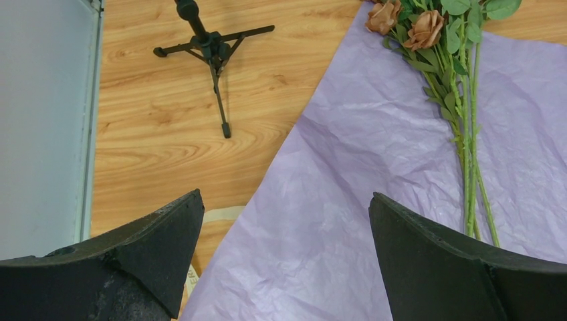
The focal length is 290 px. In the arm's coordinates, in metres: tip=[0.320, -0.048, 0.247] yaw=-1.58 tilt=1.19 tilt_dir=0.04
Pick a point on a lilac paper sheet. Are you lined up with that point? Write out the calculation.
Lilac paper sheet: at (292, 270)
Going straight down, the gripper lands at: (302, 226)
Offset right in the picture ≈ -0.012 m
Offset up in the picture ≈ -0.045 m
Picture right, in the arm's axes = (cos(yaw), sin(yaw)) = (cos(-1.58), sin(-1.58)) = (-0.009, -1.000)
Picture up, in the arm's axes = (-sin(yaw), cos(yaw)) = (1.000, -0.009)
Move = offset right * picture right + offset up * picture up = -0.012 * (-0.009, -1.000) + (-0.045) * (1.000, -0.009) = (-0.045, 0.012) m
New position = tip + move = (0.320, -0.048) + (-0.045, 0.012) = (0.275, -0.036) m
Length of the move = sqrt((-0.045)^2 + 0.012^2) = 0.047 m
Lined up (within 0.02 m)? 0.047 >= 0.02, so no
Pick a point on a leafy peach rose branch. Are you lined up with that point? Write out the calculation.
Leafy peach rose branch: at (434, 27)
Going straight down, the gripper lands at: (302, 226)
Offset right in the picture ≈ 0.164 m
Offset up in the picture ≈ 0.240 m
Picture right, in the arm's axes = (cos(yaw), sin(yaw)) = (cos(-1.58), sin(-1.58)) = (-0.009, -1.000)
Picture up, in the arm's axes = (-sin(yaw), cos(yaw)) = (1.000, -0.009)
Move = offset right * picture right + offset up * picture up = 0.164 * (-0.009, -1.000) + 0.240 * (1.000, -0.009) = (0.239, -0.166) m
New position = tip + move = (0.320, -0.048) + (0.239, -0.166) = (0.559, -0.214) m
Length of the move = sqrt(0.239^2 + (-0.166)^2) = 0.291 m
Lined up (within 0.02 m)? 0.291 >= 0.02, so no
